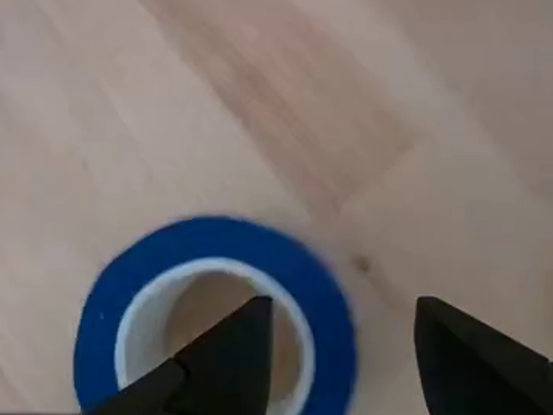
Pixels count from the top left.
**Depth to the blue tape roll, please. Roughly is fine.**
11 cm.

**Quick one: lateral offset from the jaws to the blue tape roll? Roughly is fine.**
Left: 3 cm.

